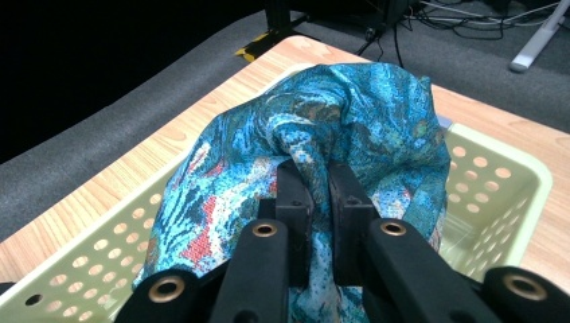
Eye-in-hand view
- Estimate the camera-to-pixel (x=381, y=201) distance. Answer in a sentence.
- Relative to the camera, pixel (x=381, y=201) sits at a depth of 12.4cm.
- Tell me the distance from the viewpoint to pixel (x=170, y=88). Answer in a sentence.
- Pixel (x=170, y=88) is at a depth of 140.8cm.
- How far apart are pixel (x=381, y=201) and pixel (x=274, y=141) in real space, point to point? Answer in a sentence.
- distance from pixel (x=381, y=201) to pixel (x=274, y=141) is roughly 5.5cm
